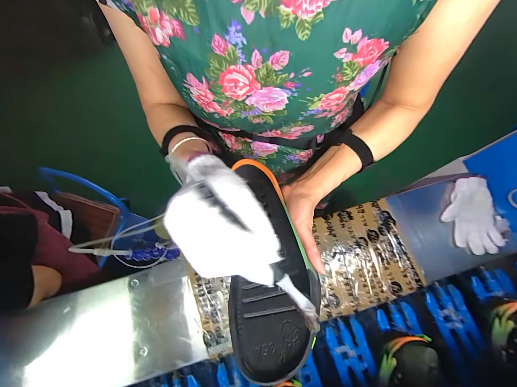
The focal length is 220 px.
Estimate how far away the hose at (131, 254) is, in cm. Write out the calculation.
Opposite edges: (71, 251), (178, 249)
Real size ≈ 23.6 cm
Size in the image = √((178 − 71)² + (251 − 249)²) = 107 px
Depth = focal length × real size / size in the image = 220 × 23.6 / 107 = 48.5 cm
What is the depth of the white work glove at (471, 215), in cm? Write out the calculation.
Opposite edges: (457, 179), (495, 253)
Real size ≈ 22.2 cm
Size in the image = √((495 − 457)² + (253 − 179)²) = 83 px
Depth = focal length × real size / size in the image = 220 × 22.2 / 83 = 58.8 cm
